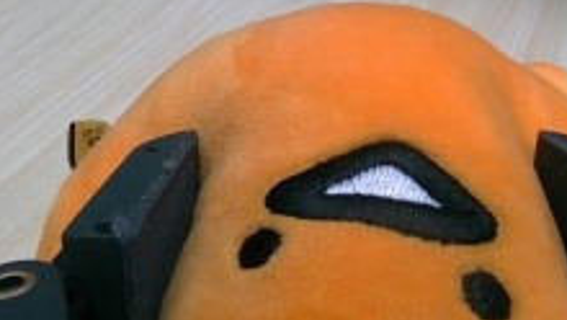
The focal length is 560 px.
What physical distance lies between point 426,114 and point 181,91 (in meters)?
0.046

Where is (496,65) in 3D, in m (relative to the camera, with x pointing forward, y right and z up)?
(0.112, 0.044, 0.019)

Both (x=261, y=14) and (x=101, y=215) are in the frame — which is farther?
(x=261, y=14)

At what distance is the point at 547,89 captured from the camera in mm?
123

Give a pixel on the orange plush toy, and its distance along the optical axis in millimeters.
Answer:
[377, 251], 77 millimeters

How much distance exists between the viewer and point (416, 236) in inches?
3.08

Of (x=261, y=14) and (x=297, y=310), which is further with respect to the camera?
(x=261, y=14)

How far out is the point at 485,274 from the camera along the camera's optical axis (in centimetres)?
7.5

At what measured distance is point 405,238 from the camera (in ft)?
0.256

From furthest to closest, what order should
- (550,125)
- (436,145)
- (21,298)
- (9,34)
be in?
1. (9,34)
2. (550,125)
3. (436,145)
4. (21,298)

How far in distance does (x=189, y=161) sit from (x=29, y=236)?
12.0cm

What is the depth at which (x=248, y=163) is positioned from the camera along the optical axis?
91 mm

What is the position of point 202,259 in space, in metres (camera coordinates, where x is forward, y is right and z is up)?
(0.084, -0.012, -0.014)

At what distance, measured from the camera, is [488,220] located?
8.0 cm

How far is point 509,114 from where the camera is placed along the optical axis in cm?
10.0

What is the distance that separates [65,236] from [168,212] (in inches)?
0.64

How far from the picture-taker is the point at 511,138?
9.4 centimetres

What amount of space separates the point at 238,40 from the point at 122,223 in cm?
5.2
